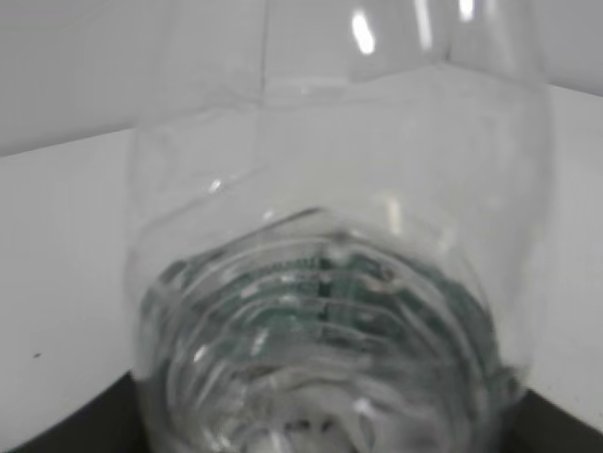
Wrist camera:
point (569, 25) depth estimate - 58.0 centimetres
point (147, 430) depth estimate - 10.1 centimetres
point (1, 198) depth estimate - 26.8 centimetres
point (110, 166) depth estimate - 31.8 centimetres
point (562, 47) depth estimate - 59.2 centimetres
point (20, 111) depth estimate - 34.0 centimetres
